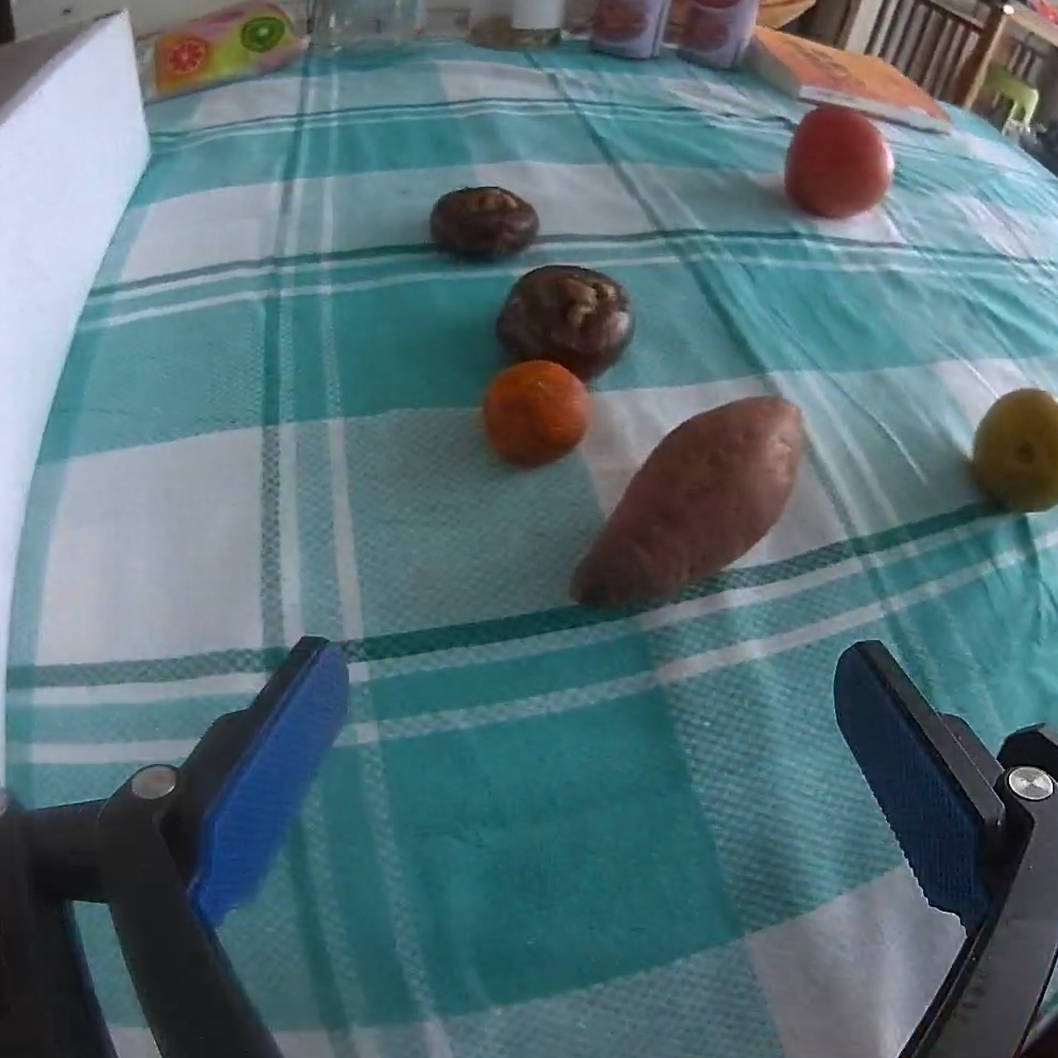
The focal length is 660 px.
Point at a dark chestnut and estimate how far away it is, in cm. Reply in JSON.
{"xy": [569, 315], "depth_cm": 21.2}
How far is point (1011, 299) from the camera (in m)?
0.34
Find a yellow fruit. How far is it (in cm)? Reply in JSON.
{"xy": [1028, 445], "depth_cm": 20.4}
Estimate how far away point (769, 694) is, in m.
0.17
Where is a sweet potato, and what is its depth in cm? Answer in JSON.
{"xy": [715, 483], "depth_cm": 16.8}
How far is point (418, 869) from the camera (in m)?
0.13
